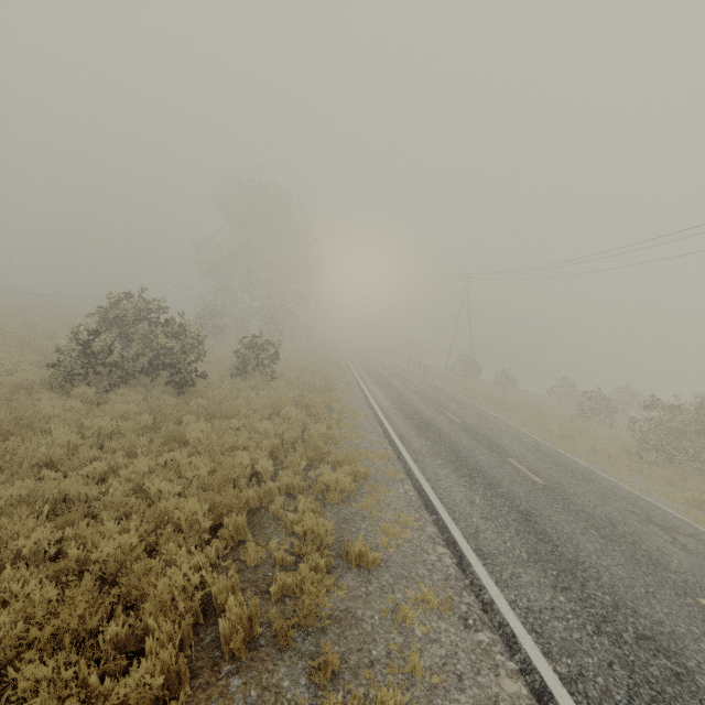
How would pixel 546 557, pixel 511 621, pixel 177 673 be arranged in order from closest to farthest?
pixel 177 673, pixel 511 621, pixel 546 557

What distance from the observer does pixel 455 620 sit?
15.6ft

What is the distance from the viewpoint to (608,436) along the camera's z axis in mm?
19438

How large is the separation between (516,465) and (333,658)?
906 centimetres

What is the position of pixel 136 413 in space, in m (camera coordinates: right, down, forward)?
(-6.08, 1.72, 9.91)

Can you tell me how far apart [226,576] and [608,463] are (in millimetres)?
15242

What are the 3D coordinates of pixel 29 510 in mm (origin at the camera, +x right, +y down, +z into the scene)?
(-4855, 2374, 5293)

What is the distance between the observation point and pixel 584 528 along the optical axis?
7547 mm

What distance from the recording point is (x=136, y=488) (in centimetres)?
642

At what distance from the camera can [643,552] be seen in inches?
274

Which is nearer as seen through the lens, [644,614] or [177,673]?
[177,673]

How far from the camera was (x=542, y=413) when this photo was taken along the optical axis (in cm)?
2106

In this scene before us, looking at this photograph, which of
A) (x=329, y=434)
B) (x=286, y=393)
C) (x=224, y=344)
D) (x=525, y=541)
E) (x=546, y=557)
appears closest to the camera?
(x=546, y=557)

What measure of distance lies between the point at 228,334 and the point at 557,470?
3450 cm

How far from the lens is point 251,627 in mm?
4031

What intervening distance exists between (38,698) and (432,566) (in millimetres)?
4912

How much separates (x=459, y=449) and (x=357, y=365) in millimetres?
20719

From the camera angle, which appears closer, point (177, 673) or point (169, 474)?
point (177, 673)

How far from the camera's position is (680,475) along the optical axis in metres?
14.0

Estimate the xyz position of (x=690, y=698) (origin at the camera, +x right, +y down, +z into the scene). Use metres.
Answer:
(3.77, 3.87, 3.94)

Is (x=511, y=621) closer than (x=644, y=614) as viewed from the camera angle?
Yes
